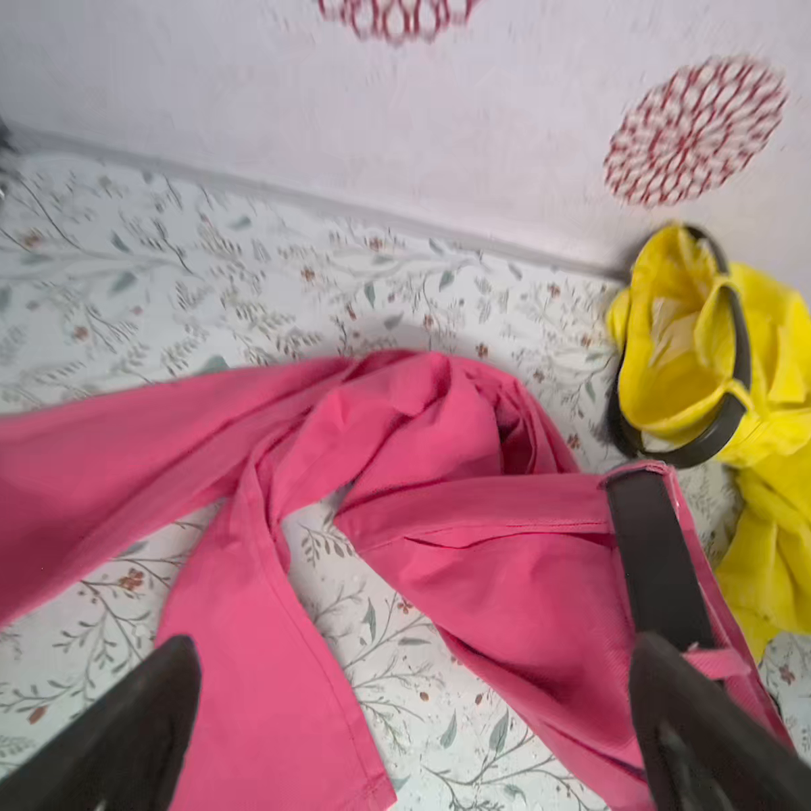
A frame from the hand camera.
What is the remaining forward travel for the fingers to reach the pink cloth at 472,513?
=> roughly 0.171m
sideways move needed to align with the pink cloth at 472,513?
=> right: 0.034m
